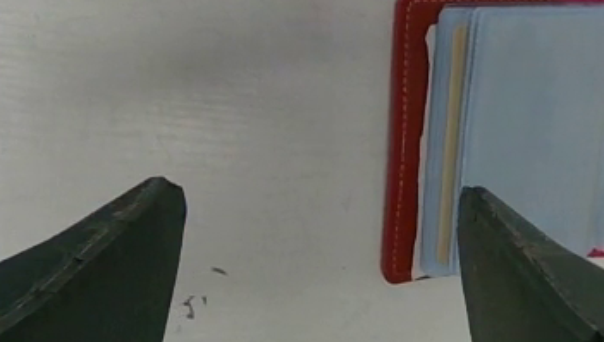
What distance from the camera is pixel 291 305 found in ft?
0.881

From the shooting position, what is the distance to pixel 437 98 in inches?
9.56

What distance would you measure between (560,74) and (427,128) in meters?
0.048

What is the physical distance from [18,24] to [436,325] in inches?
7.15

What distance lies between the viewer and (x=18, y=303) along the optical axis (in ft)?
0.287

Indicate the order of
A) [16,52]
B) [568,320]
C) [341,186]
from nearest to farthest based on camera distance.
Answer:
[568,320]
[16,52]
[341,186]

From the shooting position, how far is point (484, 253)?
0.396 feet

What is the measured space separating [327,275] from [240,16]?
98 millimetres

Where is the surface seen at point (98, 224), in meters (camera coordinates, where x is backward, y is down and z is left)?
(-0.118, 0.008, 0.031)

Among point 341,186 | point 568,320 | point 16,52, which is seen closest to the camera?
point 568,320

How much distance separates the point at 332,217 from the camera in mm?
259

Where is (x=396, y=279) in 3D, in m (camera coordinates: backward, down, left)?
(-0.274, 0.039, -0.035)

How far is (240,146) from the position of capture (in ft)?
0.791

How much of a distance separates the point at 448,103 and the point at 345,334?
9.5 cm

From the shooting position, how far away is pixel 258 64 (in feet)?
0.762

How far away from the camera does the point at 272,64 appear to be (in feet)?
0.766

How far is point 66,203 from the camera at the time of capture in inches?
9.25

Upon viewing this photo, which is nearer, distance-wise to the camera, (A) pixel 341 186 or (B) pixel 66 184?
(B) pixel 66 184

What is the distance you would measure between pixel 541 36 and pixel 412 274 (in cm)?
9.7

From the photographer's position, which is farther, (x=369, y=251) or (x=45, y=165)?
(x=369, y=251)

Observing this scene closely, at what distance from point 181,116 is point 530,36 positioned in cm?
11.4

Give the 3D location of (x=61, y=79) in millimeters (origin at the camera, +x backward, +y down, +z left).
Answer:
(-220, -27, 70)
